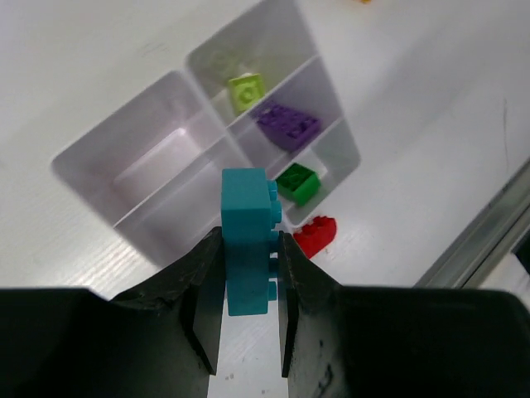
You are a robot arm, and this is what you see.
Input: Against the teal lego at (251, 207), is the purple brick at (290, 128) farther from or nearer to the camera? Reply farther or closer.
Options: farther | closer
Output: farther
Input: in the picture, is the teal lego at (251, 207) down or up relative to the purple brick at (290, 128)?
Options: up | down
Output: down
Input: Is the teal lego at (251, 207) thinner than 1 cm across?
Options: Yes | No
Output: No
